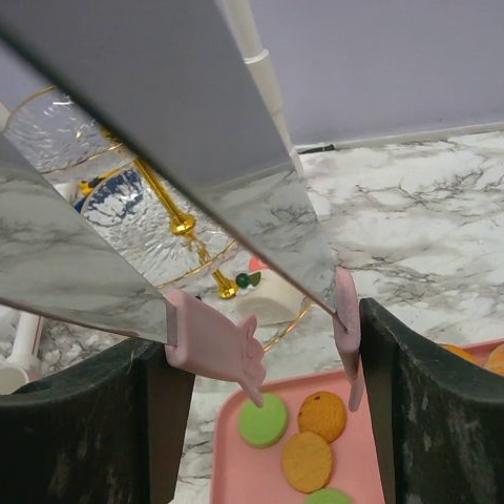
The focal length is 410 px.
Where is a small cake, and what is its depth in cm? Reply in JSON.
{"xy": [261, 425], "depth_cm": 35.0}
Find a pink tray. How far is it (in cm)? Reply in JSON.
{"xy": [248, 477], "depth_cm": 33.2}
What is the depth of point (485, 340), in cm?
35.4
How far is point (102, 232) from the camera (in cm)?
61.1
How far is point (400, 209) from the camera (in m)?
0.479
